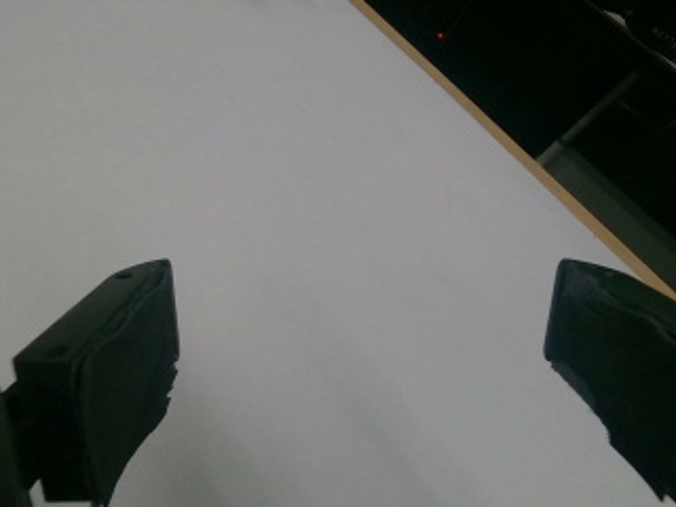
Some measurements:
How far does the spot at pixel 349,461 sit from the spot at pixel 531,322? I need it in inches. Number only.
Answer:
6.1
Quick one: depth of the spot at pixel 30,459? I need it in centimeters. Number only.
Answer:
5.9
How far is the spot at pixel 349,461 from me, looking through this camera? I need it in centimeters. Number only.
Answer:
15.8
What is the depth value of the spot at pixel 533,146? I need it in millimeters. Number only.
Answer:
1606
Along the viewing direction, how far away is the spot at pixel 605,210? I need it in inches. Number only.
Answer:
62.0
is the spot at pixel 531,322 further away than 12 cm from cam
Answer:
Yes
